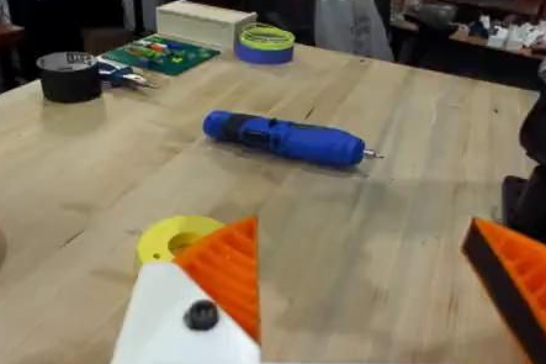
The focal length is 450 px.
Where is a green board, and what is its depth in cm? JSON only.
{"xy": [175, 56], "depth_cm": 85.7}
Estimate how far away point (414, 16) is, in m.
1.48
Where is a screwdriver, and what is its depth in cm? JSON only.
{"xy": [323, 146], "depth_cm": 54.1}
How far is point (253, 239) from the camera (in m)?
0.17
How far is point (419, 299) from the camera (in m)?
0.39
